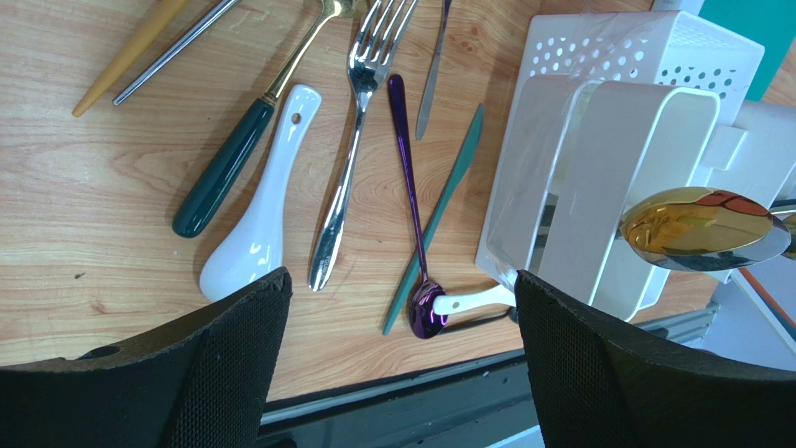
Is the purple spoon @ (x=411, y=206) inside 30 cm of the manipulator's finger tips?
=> yes
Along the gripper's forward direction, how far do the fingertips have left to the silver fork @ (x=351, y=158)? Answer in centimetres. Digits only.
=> 11.3
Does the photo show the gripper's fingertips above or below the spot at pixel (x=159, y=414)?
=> above
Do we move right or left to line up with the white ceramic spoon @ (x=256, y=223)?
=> left
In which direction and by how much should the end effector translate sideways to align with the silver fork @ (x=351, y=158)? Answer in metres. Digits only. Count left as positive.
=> 0.033
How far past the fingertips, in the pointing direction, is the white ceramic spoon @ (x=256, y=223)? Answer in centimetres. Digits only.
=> 6.4
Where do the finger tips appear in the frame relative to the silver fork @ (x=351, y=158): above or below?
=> below
